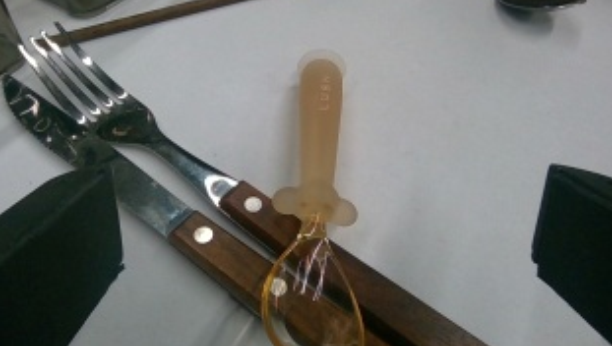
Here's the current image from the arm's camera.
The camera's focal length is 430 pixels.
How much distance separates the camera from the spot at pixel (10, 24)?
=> around 167 millimetres
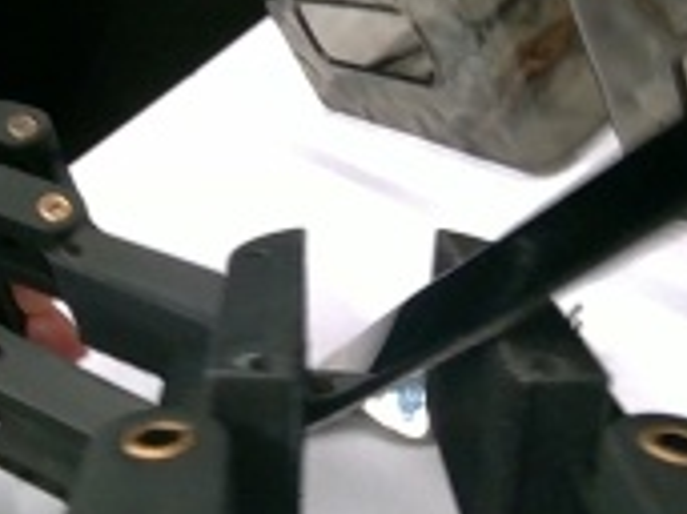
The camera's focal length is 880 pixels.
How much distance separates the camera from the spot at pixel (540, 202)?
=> around 281 millimetres
